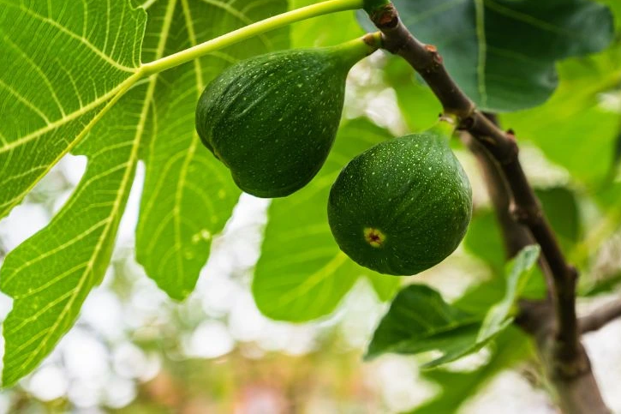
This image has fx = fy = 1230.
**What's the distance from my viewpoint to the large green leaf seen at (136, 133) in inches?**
16.2 inches.

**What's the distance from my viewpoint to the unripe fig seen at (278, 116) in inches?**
13.4 inches.

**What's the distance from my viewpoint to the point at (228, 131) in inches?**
13.6 inches.

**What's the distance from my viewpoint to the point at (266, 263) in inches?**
21.8 inches.

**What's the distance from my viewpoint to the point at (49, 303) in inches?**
15.1 inches.

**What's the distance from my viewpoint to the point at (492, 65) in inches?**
18.2 inches.

